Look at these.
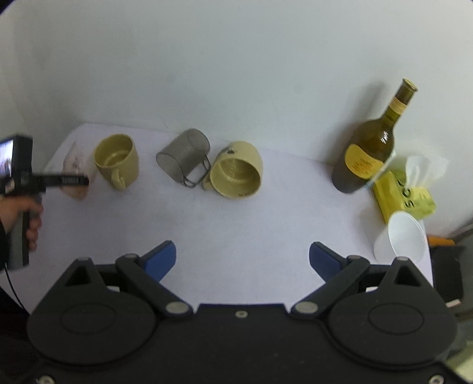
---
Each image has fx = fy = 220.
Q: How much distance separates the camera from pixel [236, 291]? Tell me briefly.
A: About 31.6 cm.
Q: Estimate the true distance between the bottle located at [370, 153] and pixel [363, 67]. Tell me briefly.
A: Around 15.2 cm, point to point.
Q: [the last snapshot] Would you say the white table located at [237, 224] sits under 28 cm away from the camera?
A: No.
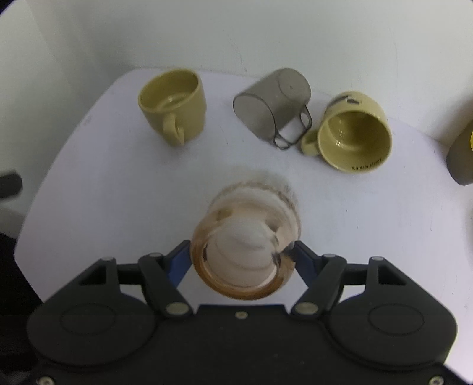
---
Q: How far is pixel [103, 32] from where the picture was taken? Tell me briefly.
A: About 30.9 cm.
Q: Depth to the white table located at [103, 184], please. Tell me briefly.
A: Approximately 28.7 cm.
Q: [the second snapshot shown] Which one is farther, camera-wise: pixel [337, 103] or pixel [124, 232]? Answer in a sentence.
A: The more distant is pixel [124, 232].
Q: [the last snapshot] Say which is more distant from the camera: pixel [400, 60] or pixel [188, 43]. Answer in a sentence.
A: Pixel [188, 43] is farther.
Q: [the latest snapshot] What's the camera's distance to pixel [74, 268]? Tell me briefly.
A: Estimated at 23.4 cm.
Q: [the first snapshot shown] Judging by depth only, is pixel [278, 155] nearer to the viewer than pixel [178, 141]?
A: No.
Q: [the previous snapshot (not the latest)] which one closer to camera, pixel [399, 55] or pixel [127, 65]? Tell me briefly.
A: Pixel [399, 55].
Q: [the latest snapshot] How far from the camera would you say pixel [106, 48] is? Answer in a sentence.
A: The camera is 35.5 cm from pixel [106, 48].
